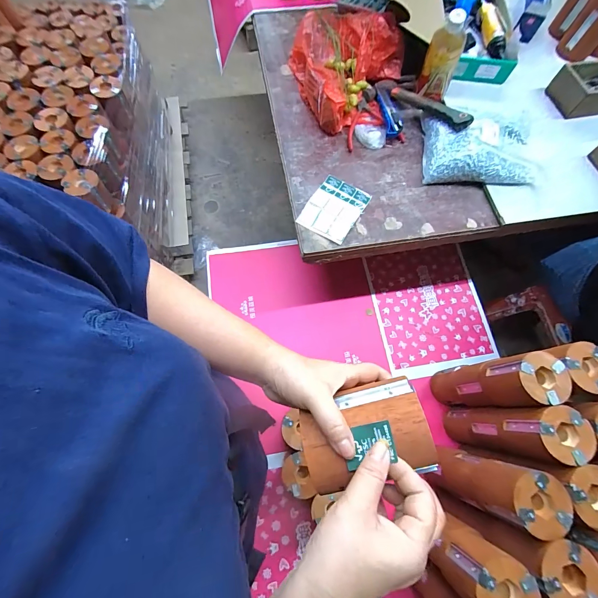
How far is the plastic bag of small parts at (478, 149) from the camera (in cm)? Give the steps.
Opposite edges: (422, 169), (536, 169)
Actual size ≈ 24.6 cm
Apparent size = 536 - 422 = 114 px
Focal length ≈ 310 px
Depth = focal length · actual size / apparent size = 310 · 24.6 / 114 = 66.9 cm
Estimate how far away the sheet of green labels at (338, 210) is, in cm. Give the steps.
Opposite edges: (349, 184), (317, 234)
Actual size ≈ 12.0 cm
Apparent size = √((349 - 317)² + (234 - 184)²) = 59 px
Depth = focal length · actual size / apparent size = 310 · 12.0 / 59 = 63.1 cm
